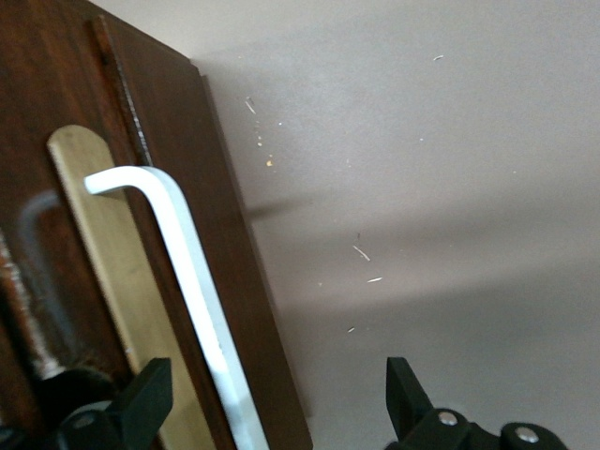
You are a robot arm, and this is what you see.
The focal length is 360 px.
Would you say the white handle located at (163, 192) is less than 40 millimeters from the gripper's fingertips? Reply YES or NO. NO
